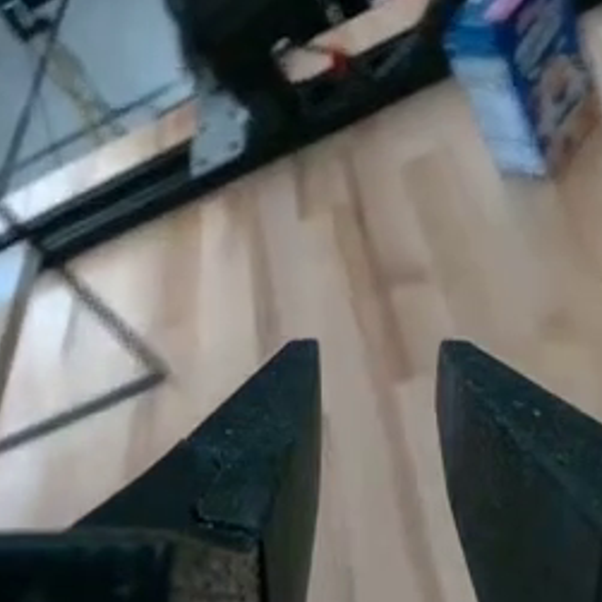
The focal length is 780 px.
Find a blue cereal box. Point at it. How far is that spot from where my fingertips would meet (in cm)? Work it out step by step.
Where the fingertips would meet: pixel (381, 373), depth ≈ 11.0 cm
Blue cereal box: pixel (512, 34), depth ≈ 44.8 cm
Forward = object depth - fingertip depth = 44.8 - 11.0 = 33.8 cm
Right of the fingertips ≈ 10.7 cm
Down from the fingertips ≈ -13.6 cm
Straight-line distance = sqrt(forward^2 + right^2 + down^2) = sqrt(33.8^2 + 10.7^2 + (-13.6)^2) = 38.0 cm
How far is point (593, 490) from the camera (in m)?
0.064
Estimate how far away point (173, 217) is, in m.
0.695
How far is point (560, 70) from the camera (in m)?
0.487
